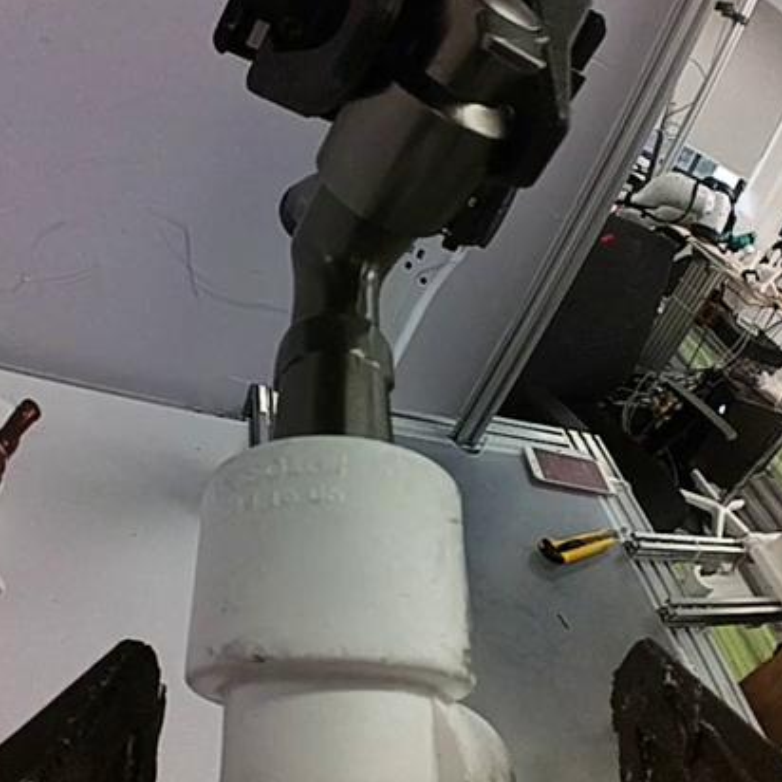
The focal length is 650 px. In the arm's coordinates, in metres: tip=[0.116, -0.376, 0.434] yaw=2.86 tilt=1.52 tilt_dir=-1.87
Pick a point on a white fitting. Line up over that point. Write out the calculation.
White fitting: pixel (331, 595)
Where the gripper would land: below the image
Offset right in the image ~ -0.019 m
Offset up in the image ~ -0.013 m (as if seen from straight overhead; perspective puts the point's pixel above the landing spot)
Image right, in the arm's axes = (cos(yaw), sin(yaw)) = (cos(2.86), sin(2.86)) = (-0.961, 0.278)
Image up, in the arm's axes = (-sin(yaw), cos(yaw)) = (-0.278, -0.961)
Move = offset right * image right + offset up * image up = -0.019 * (-0.961, 0.278) + (-0.013) * (-0.278, -0.961) = (0.022, 0.007) m
New position = tip + move = (0.116, -0.376) + (0.022, 0.007) = (0.138, -0.369) m
Distance to move = sqrt(0.022**2 + 0.007**2) = 0.023 m
Lined up to begin with (within 0.02 m)? 0.023 >= 0.02, so no
